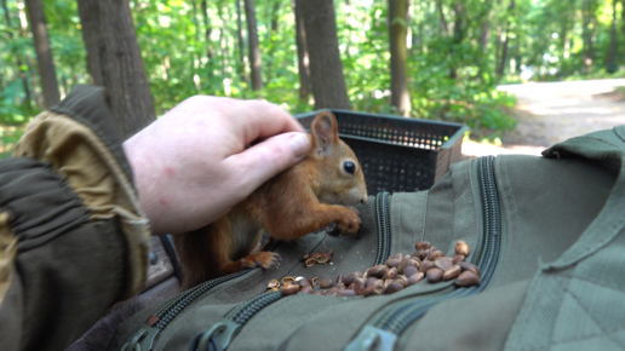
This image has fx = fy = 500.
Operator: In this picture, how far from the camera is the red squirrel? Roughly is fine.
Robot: 13 inches.
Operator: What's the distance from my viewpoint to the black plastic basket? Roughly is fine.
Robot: 17 inches.
